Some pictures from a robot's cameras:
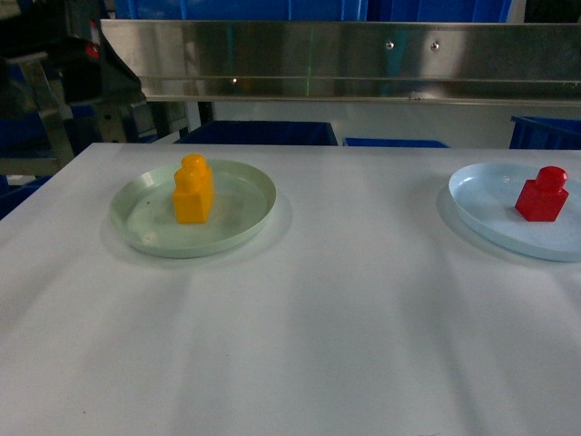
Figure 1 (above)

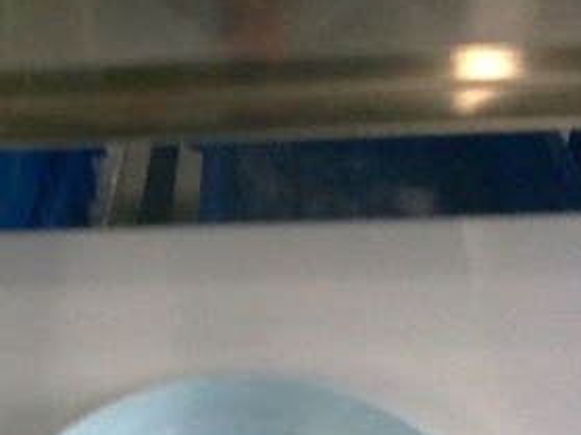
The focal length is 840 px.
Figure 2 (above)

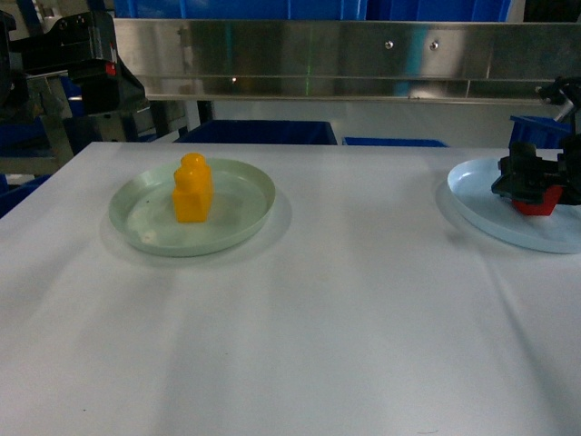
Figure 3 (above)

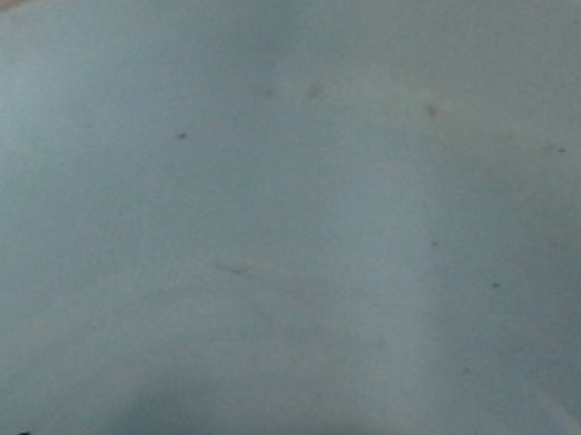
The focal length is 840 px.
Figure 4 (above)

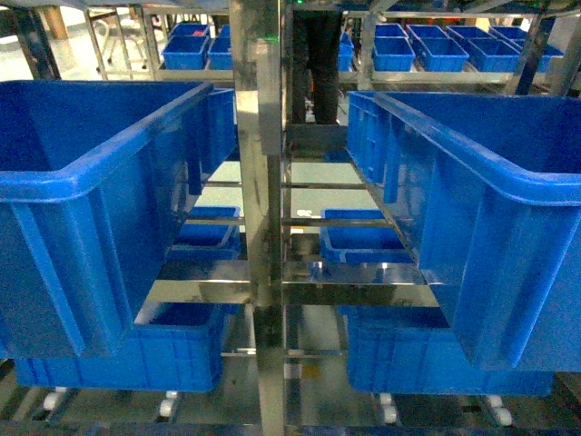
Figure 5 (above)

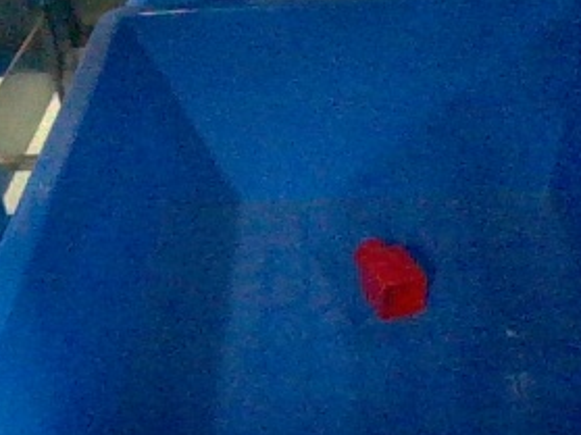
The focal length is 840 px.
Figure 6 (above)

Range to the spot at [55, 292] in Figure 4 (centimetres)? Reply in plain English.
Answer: Looks like 11.4 cm.
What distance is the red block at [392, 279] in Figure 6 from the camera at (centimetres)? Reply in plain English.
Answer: I'd estimate 58.4 cm.
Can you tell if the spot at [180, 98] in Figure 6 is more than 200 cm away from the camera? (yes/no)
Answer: no
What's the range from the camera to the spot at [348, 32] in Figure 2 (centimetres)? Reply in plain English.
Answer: Close to 28.1 cm.
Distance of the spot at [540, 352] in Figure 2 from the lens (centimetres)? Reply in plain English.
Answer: I'd estimate 32.4 cm.
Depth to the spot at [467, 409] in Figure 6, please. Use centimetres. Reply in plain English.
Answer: About 52.9 cm from the camera.
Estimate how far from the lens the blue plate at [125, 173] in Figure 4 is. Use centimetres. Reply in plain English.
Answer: It's roughly 11.7 cm from the lens.
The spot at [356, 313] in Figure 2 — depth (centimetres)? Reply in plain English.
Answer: It's 33.4 cm away.
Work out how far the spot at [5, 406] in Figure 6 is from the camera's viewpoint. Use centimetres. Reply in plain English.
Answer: It's about 33.7 cm away.
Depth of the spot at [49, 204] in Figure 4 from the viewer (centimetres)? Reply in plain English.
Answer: Somewhere near 11.6 cm.
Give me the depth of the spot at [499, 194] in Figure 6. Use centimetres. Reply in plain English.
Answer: Around 69.1 cm.
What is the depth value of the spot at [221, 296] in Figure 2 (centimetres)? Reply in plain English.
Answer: Estimated at 33.7 cm.
